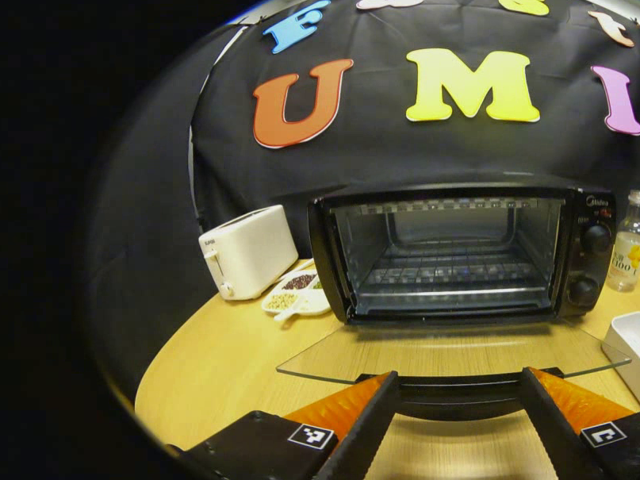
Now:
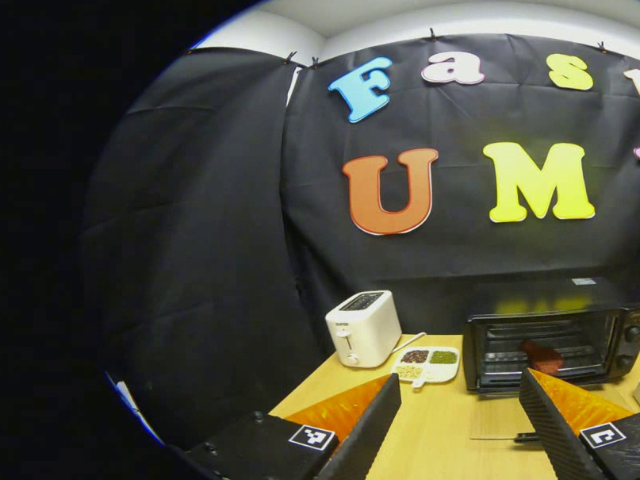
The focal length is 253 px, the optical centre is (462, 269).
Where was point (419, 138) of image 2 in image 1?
[337, 53]
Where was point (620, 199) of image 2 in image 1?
[572, 108]
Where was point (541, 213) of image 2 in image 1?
[470, 112]
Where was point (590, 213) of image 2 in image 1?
[533, 117]
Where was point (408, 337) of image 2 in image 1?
[302, 262]
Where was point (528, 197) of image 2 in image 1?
[456, 96]
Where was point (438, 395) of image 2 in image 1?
[310, 332]
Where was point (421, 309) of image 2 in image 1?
hidden
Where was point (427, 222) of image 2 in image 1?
[332, 126]
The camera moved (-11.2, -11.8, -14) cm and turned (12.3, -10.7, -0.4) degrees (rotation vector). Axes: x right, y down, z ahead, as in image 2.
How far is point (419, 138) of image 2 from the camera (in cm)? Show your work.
Match in image 1: (337, 53)
Lens distortion: too large to triangulate
Depth by eye ≈ 67.3 cm
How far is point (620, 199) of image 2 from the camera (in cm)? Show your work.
Match in image 1: (572, 108)
Lens distortion: too large to triangulate
Depth by eye ≈ 66.8 cm
